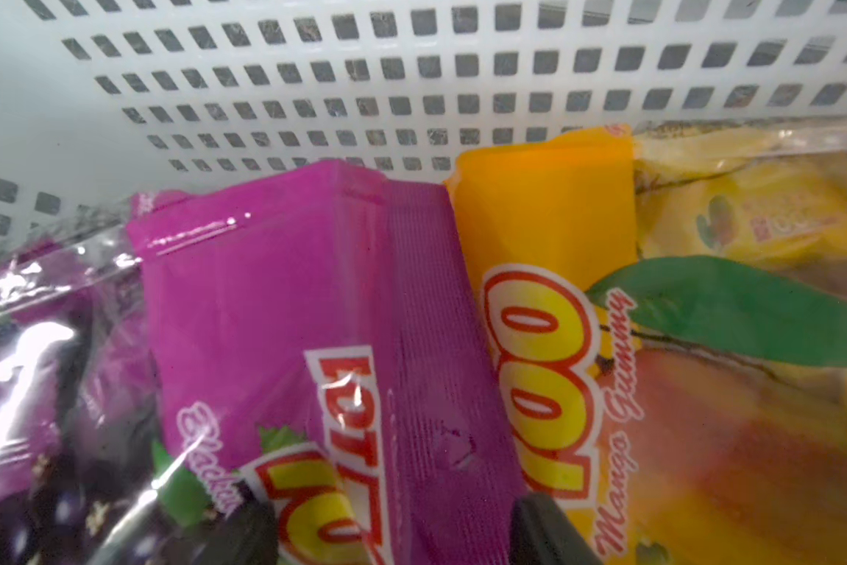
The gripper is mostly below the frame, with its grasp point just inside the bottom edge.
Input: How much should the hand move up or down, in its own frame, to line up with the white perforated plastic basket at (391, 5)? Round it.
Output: Up: 0.09 meters.
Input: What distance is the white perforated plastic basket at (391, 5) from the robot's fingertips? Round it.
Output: 0.12 meters.
